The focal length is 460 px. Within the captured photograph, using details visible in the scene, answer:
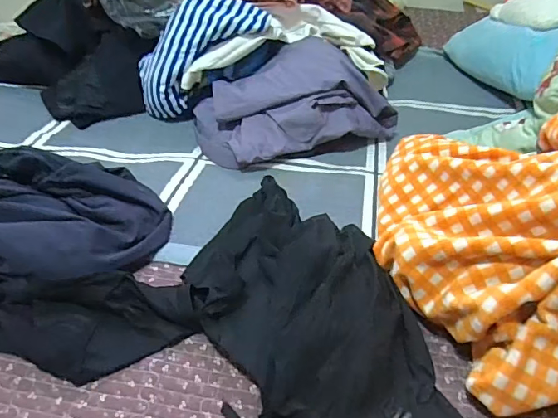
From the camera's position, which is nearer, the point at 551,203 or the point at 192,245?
the point at 551,203

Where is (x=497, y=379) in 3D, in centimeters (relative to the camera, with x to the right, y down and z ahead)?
(21.4, 16.7, 44.7)

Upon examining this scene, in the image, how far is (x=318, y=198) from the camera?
0.76 metres

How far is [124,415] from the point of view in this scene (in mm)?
490

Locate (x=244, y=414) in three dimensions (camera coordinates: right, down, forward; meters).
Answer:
(-0.036, 0.215, 0.486)

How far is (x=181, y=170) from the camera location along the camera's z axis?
2.718 ft

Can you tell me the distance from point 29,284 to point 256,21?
2.013 ft

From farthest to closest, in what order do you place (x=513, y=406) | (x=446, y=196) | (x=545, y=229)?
(x=446, y=196) > (x=545, y=229) > (x=513, y=406)

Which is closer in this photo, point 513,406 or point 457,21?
point 513,406

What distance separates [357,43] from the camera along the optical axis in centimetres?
95.7

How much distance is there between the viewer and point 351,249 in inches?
21.99

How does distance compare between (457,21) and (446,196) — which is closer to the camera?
(446,196)

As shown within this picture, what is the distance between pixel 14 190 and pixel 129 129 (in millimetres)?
361

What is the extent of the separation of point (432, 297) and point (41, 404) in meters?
0.45

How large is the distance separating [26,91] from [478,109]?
1048 mm

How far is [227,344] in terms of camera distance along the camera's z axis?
527mm

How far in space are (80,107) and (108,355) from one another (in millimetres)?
594

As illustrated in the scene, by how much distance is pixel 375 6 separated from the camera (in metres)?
1.21

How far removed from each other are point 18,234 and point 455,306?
52.1cm

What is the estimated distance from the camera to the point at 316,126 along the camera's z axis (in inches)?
33.39

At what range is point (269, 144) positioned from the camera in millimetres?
827

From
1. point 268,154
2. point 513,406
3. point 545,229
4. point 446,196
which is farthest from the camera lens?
point 268,154

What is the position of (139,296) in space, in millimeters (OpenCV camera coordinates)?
(-166, 105, 558)
